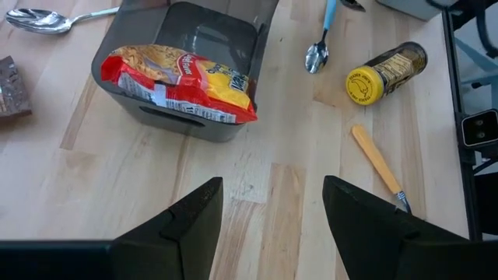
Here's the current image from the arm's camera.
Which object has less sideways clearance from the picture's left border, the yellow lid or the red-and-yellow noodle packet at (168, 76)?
the red-and-yellow noodle packet

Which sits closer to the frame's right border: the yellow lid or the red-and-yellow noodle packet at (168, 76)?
the yellow lid

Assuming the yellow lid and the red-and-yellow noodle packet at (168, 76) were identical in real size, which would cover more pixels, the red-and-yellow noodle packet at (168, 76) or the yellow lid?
the red-and-yellow noodle packet

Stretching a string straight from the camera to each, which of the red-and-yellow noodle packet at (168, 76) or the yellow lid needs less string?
the red-and-yellow noodle packet

